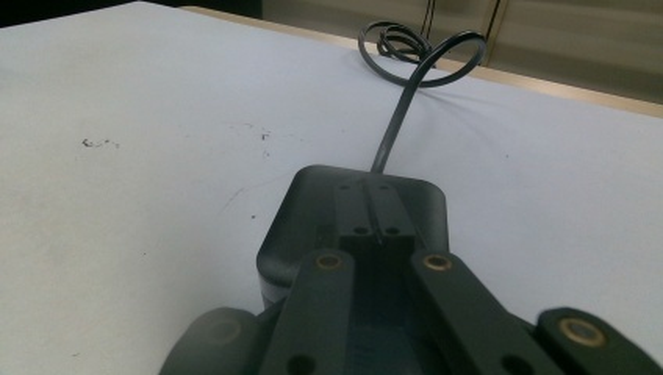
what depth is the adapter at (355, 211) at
9.1 cm
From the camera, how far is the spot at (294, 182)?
13.5 cm
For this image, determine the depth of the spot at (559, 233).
19.6 cm
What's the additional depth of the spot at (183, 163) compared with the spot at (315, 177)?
10.9 cm
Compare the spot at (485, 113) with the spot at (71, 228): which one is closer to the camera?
the spot at (71, 228)
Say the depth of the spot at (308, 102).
31.0 cm
